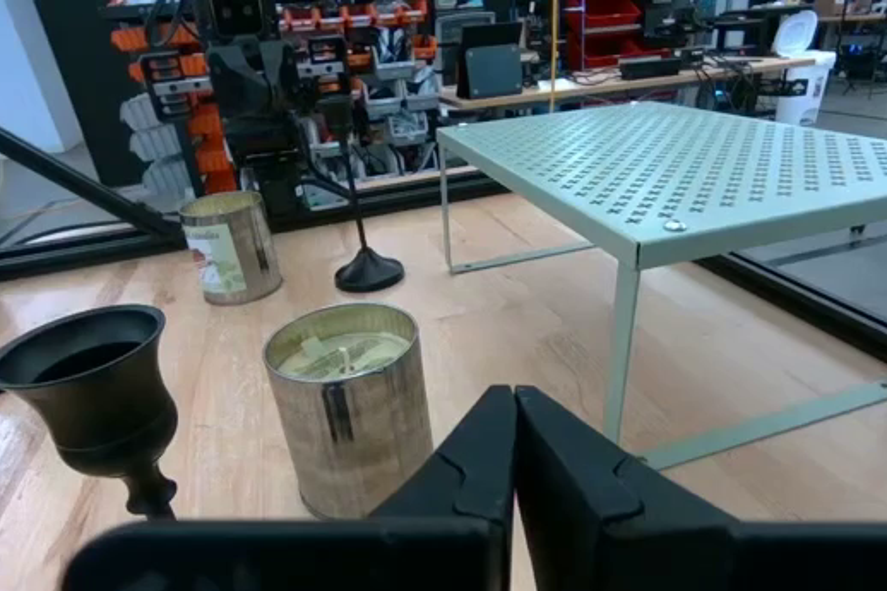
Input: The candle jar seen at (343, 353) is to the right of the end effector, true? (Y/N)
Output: N
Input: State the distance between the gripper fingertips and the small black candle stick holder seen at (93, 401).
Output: About 8.2 centimetres
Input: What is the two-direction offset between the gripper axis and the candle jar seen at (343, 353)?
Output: 6.8 centimetres left, 6.6 centimetres down
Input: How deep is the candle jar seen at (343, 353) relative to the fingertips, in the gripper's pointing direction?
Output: About 16.7 centimetres
